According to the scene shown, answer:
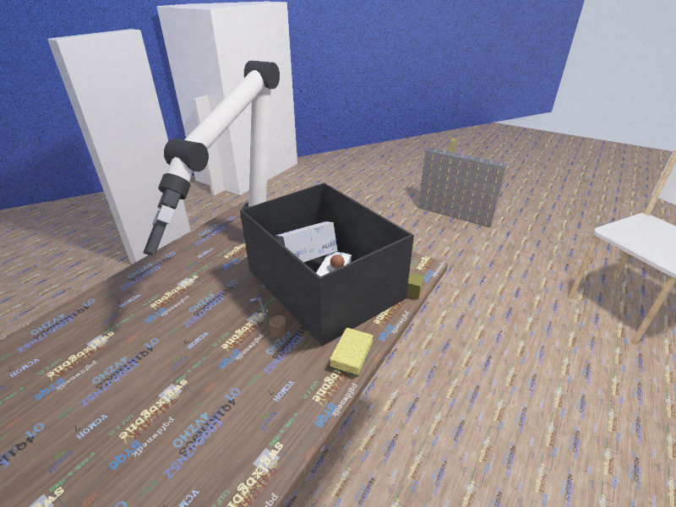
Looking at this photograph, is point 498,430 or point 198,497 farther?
point 498,430

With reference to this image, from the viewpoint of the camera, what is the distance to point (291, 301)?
1.087 metres

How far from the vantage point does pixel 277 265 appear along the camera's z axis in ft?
3.542

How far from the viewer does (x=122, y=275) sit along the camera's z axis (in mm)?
1270

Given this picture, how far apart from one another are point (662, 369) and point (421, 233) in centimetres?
153.3

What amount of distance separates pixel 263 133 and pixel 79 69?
1.332 meters

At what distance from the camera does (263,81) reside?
3.942 ft

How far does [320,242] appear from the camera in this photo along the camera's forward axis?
1.200 m

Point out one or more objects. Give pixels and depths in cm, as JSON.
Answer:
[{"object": "cube", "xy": [415, 286], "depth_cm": 115.2}, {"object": "sponge", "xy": [351, 351], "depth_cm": 97.0}, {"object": "cylinder", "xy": [278, 326], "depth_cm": 103.2}, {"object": "box", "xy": [310, 241], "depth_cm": 117.7}]

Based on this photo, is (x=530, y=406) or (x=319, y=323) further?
(x=530, y=406)

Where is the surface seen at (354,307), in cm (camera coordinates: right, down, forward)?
(4.2, 13.8, 103.6)

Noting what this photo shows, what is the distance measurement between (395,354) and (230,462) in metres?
1.311

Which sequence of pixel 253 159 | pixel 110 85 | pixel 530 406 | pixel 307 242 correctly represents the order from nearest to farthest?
pixel 307 242 → pixel 253 159 → pixel 530 406 → pixel 110 85

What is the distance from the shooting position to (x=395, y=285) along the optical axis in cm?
110.6

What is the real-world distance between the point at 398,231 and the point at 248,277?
49.2 centimetres

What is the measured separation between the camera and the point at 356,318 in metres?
1.064

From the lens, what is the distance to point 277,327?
1032 millimetres

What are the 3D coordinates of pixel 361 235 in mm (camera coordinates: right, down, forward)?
(71, -56, 1237)
